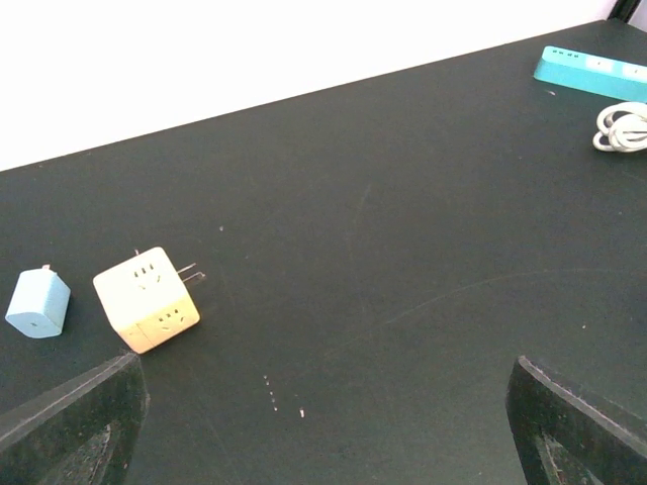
<question>If you traced a finger across the picture starting from its right side, would it hit the plug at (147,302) after the pale blue adapter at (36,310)?</question>
<answer>No</answer>
<question>If the photo were rotated 90 degrees counterclockwise, would the pale blue adapter appear above or below the plug?</question>
<answer>Below</answer>
